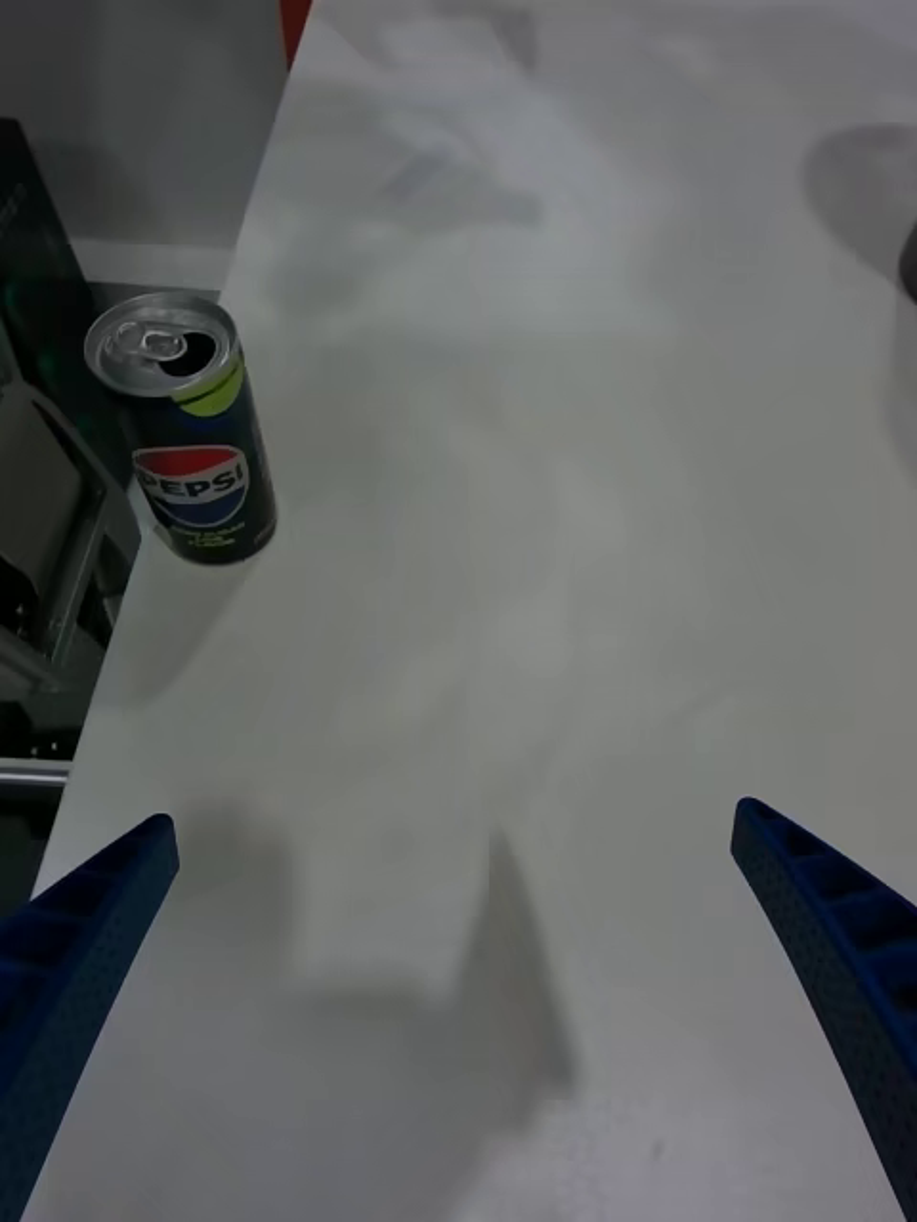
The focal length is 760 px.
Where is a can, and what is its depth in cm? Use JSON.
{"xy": [199, 451], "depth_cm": 26.7}
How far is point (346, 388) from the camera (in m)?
0.39
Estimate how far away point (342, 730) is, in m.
0.29
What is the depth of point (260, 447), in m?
0.30
